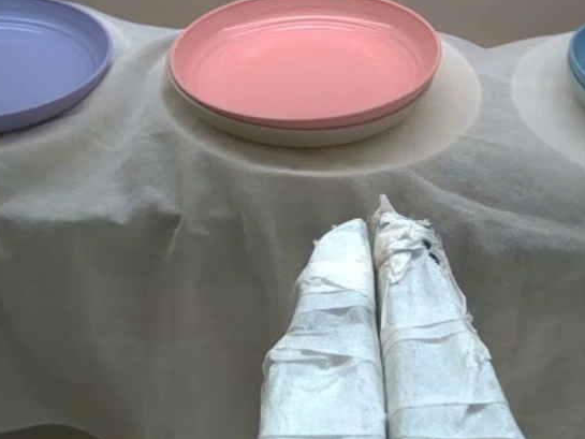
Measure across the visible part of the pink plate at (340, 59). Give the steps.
Physical size ≈ 19.7 cm
Edges: (170, 59), (439, 59)
Size in pixels = 439 - 170 = 269 px
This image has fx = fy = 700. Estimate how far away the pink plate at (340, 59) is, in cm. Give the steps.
Depth = focal length × physical size / size in pixels = 700 × 19.7 / 269 = 51.3 cm
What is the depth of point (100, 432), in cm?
54.1
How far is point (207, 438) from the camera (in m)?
0.526
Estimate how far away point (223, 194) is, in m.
0.457
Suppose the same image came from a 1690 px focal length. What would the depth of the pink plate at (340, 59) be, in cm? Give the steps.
Depth = focal length × physical size / size in pixels = 1690 × 19.7 / 269 = 123.8 cm
